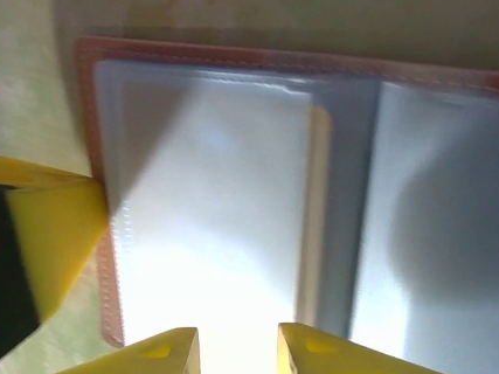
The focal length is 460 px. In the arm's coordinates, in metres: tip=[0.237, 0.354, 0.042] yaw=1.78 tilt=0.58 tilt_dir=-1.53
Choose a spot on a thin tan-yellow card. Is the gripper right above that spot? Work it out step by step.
Thin tan-yellow card: at (318, 198)
Where the gripper would land: (286, 294)
Offset right in the picture: about 0.007 m
Offset up in the picture: about 0.026 m
Picture right, in the arm's axes = (cos(yaw), sin(yaw)) = (cos(1.78), sin(1.78)) = (-0.208, 0.978)
Picture up, in the arm's axes = (-sin(yaw), cos(yaw)) = (-0.978, -0.208)
Move = offset right * picture right + offset up * picture up = 0.007 * (-0.208, 0.978) + 0.026 * (-0.978, -0.208) = (-0.027, 0.001) m
New position = tip + move = (0.237, 0.354) + (-0.027, 0.001) = (0.210, 0.355) m
Length of the move = sqrt((-0.027)^2 + 0.001^2) = 0.027 m
Lined up (within 0.02 m)? 0.027 >= 0.02, so no
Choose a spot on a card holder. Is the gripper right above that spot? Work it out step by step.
Card holder: at (344, 203)
Where the gripper would land: (286, 294)
Offset right in the picture: about 0.012 m
Offset up in the picture: about 0.026 m
Picture right, in the arm's axes = (cos(yaw), sin(yaw)) = (cos(1.78), sin(1.78)) = (-0.208, 0.978)
Picture up, in the arm's axes = (-sin(yaw), cos(yaw)) = (-0.978, -0.208)
Move = offset right * picture right + offset up * picture up = 0.012 * (-0.208, 0.978) + 0.026 * (-0.978, -0.208) = (-0.028, 0.006) m
New position = tip + move = (0.237, 0.354) + (-0.028, 0.006) = (0.209, 0.360) m
Length of the move = sqrt((-0.028)^2 + 0.006^2) = 0.029 m
Lined up (within 0.02 m)? 0.029 >= 0.02, so no
